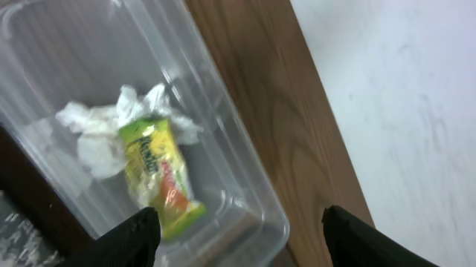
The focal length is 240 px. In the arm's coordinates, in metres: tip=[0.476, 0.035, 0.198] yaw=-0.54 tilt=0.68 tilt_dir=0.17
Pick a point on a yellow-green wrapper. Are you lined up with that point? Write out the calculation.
Yellow-green wrapper: at (156, 174)
Spot straight below the gripper: (149, 162)
Offset right in the picture ≈ 0.008 m
Offset up in the picture ≈ -0.013 m
Picture right, in the arm's axes = (cos(yaw), sin(yaw)) = (cos(-0.54), sin(-0.54)) = (0.858, -0.514)
Picture up, in the arm's axes = (-sin(yaw), cos(yaw)) = (0.514, 0.858)
Move = offset right · picture right + offset up · picture up = 0.008 · (0.858, -0.514) + (-0.013) · (0.514, 0.858) = (0.000, -0.015) m
Goal = tip + move = (0.476, 0.035) + (0.000, -0.015) = (0.476, 0.020) m
Length of the move = √(0.000² + (-0.015)²) = 0.015 m
Lined up (within 0.02 m)? 0.015 < 0.02, so yes
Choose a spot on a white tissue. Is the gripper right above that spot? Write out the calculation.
White tissue: at (97, 133)
Spot straight below the gripper: (149, 162)
Offset right in the picture ≈ -0.045 m
Offset up in the picture ≈ 0.029 m
Picture right, in the arm's axes = (cos(yaw), sin(yaw)) = (cos(-0.54), sin(-0.54)) = (0.858, -0.514)
Picture up, in the arm's axes = (-sin(yaw), cos(yaw)) = (0.514, 0.858)
Move = offset right · picture right + offset up · picture up = -0.045 · (0.858, -0.514) + 0.029 · (0.514, 0.858) = (-0.024, 0.048) m
Goal = tip + move = (0.476, 0.035) + (-0.024, 0.048) = (0.452, 0.083) m
Length of the move = √((-0.024)² + 0.048²) = 0.054 m
Lined up (within 0.02 m)? 0.054 ≥ 0.02, so no
